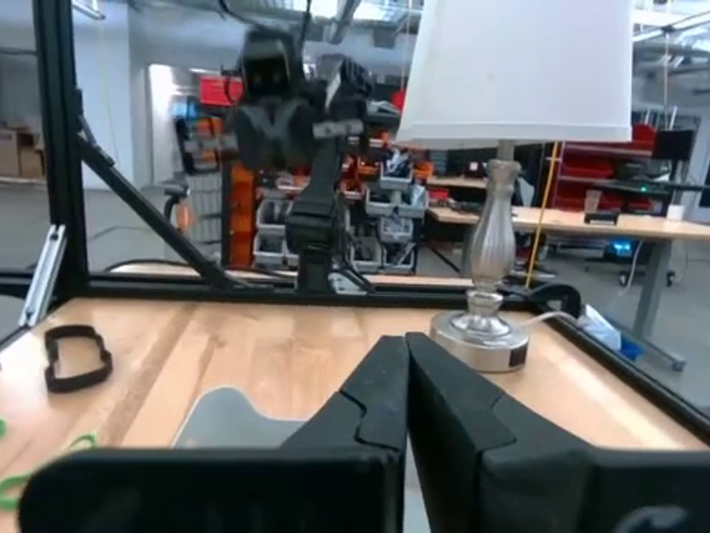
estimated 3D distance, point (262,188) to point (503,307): 1.747m
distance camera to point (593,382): 0.555m
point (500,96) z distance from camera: 0.454m
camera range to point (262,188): 2.316m
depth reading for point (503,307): 0.770m
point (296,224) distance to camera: 0.694m
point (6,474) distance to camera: 0.343m
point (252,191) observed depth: 2.360m
